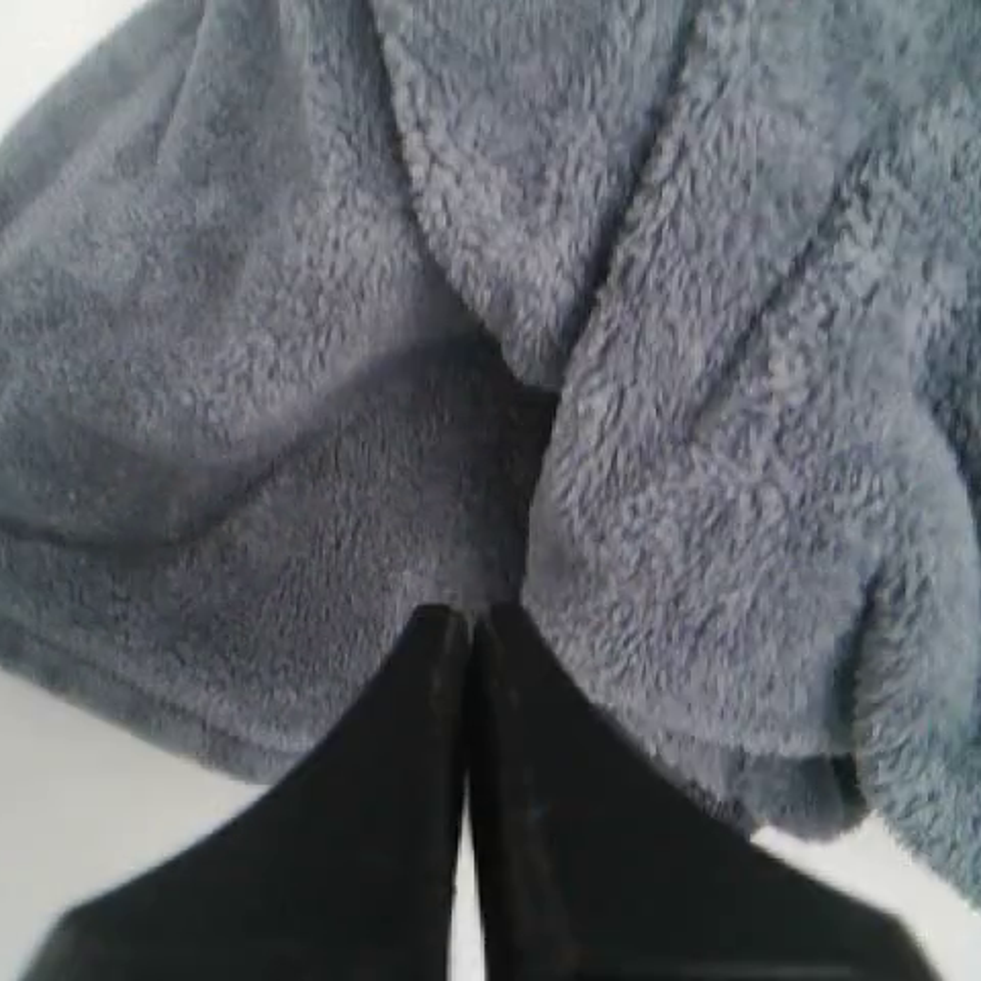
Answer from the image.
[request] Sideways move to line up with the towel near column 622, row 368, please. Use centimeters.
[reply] right 2.6cm
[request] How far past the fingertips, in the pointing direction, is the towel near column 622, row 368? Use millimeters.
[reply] about 56mm
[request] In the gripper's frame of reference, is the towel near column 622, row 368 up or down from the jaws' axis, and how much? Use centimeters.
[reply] up 2.9cm
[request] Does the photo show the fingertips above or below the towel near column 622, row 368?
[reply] below
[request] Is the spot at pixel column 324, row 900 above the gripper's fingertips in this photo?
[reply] no
